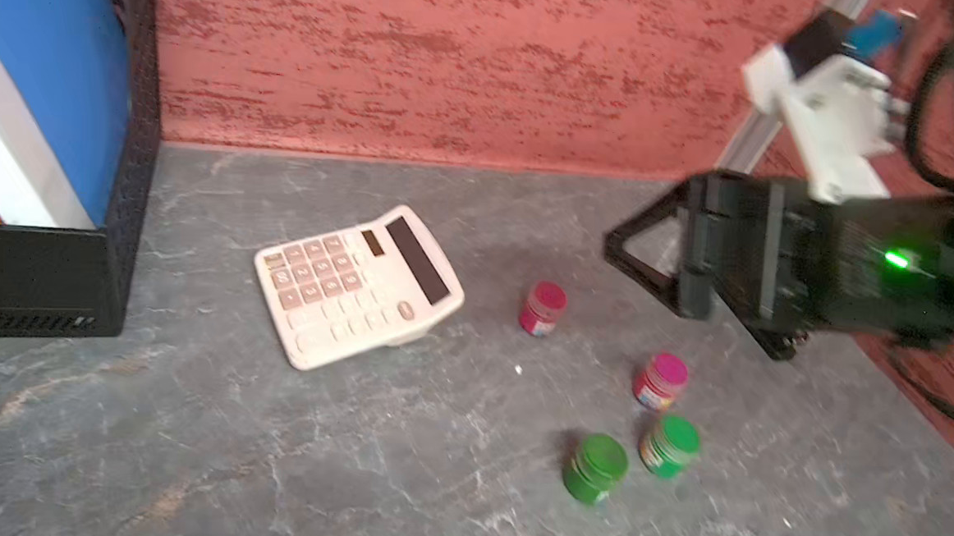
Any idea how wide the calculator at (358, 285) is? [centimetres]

~14.8 centimeters

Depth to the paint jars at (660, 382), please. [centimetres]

~46.2 centimeters

